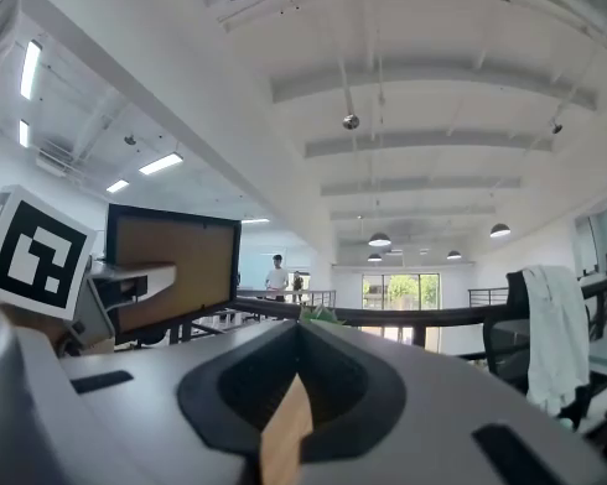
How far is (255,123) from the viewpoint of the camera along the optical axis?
1.945 metres

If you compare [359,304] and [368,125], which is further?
[359,304]

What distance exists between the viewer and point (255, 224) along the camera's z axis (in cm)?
594.8

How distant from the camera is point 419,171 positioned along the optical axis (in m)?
3.573

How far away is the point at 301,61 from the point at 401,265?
6.056 metres

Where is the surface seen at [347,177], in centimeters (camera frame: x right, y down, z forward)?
(102.5, -149.5, 410.5)

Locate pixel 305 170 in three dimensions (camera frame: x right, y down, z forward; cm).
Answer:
(4.3, -147.6, 363.1)

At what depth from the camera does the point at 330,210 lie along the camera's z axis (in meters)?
5.333

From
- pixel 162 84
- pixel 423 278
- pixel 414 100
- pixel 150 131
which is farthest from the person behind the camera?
pixel 423 278

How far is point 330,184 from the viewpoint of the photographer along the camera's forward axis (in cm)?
445.3

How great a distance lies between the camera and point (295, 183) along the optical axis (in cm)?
319.5

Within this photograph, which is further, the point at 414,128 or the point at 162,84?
the point at 414,128

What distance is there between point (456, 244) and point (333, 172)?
509.1 cm

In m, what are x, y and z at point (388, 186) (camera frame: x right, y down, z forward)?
(2.010, -1.308, 4.079)

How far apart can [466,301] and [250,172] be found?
23.379 feet

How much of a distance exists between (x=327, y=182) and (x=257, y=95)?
9.039ft

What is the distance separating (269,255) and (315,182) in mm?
2740

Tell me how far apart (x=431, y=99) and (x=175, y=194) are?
6283 mm

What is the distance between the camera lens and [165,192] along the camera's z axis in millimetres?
4471

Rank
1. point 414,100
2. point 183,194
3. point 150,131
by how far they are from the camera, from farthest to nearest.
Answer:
point 183,194 → point 150,131 → point 414,100

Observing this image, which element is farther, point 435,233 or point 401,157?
point 435,233

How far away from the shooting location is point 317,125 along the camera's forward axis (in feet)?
9.115

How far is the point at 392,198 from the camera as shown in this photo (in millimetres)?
4456
